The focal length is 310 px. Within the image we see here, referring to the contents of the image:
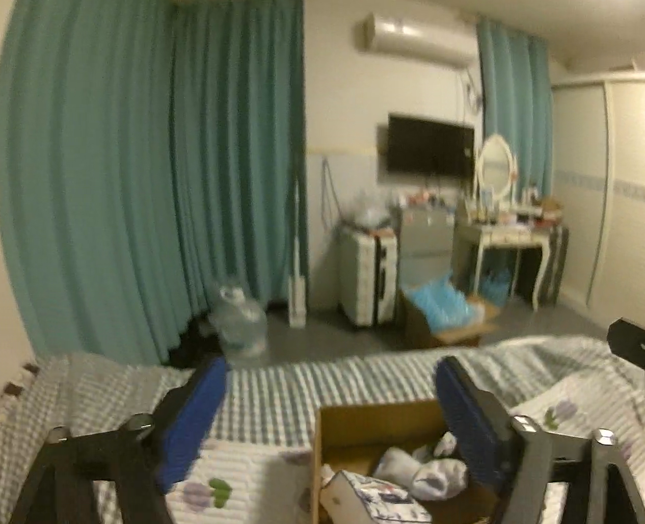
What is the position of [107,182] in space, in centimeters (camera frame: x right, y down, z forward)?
(-88.7, -33.7, 104.8)

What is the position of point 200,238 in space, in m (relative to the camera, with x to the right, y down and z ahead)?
(-0.853, -0.171, 2.085)

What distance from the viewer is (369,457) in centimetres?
38.9

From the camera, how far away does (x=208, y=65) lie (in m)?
1.76

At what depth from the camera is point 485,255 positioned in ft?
7.29

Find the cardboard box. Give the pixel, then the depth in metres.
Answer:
[361, 423], 0.376 metres

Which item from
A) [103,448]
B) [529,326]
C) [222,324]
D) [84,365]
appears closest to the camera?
[103,448]

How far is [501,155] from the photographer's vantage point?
84.23 inches

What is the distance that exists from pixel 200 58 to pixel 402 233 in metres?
1.82

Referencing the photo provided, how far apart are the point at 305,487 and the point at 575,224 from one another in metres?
2.87

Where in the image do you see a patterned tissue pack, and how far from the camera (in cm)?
(376, 503), 23.7 cm

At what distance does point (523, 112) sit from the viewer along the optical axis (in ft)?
6.74

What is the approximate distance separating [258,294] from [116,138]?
149.8 cm

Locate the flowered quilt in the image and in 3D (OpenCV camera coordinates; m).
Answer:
(238, 473), at (-0.117, 0.288, 0.349)

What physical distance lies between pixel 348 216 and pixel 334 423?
74.18 inches

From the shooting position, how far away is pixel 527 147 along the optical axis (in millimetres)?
2129

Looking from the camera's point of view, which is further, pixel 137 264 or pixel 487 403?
pixel 137 264

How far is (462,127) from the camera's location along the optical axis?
205.0 centimetres

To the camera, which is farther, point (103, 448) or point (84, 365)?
point (84, 365)

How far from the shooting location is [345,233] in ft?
6.68
